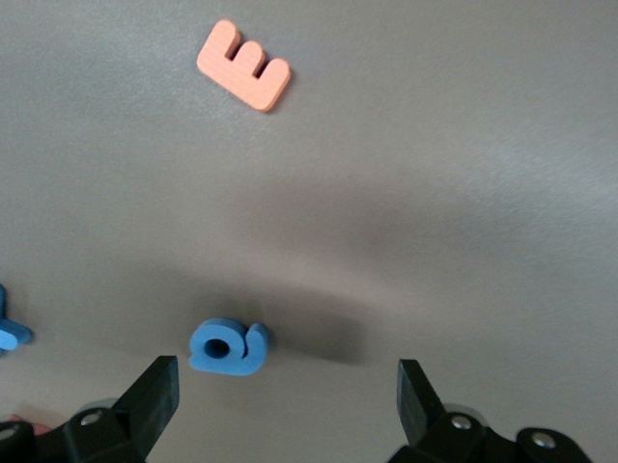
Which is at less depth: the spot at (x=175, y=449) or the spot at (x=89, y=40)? The spot at (x=89, y=40)
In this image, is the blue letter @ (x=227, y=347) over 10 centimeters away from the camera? Yes
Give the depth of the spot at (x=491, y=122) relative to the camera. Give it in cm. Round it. ~15 centimeters
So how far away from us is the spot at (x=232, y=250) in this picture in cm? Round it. ~16 centimeters
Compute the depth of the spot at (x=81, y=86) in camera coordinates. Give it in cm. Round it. ~15 centimeters
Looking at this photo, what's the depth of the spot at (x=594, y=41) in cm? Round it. ~14 centimeters
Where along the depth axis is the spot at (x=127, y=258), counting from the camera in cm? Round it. ~16 centimeters
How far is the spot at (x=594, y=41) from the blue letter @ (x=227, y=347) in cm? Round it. ~19 centimeters
